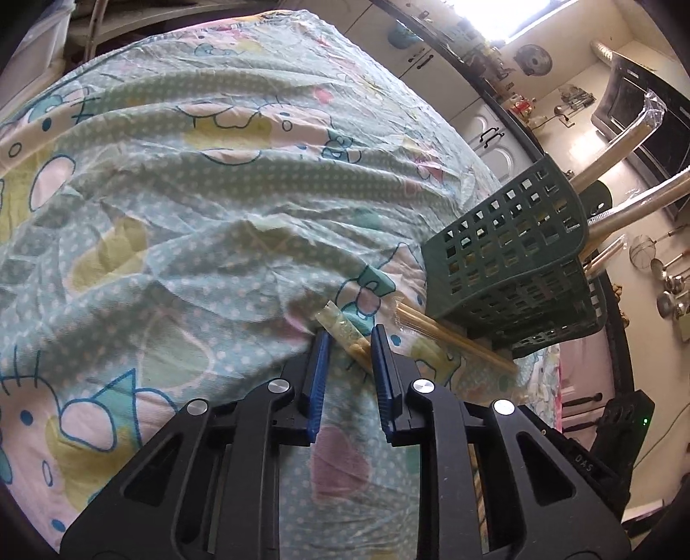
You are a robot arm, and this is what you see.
- Compare the depth of the cartoon-cat tablecloth at <173, 216> and pixel <478, 67>. Which is farther?
- Pixel <478, 67>.
- Camera-to-pixel <409, 96> range?
- 15.2 inches.
- Depth to pixel <321, 359>, please.
- 3.8 inches.
- Hey, which is nearer the camera, pixel <565, 340> or pixel <246, 153>?
- Pixel <246, 153>.
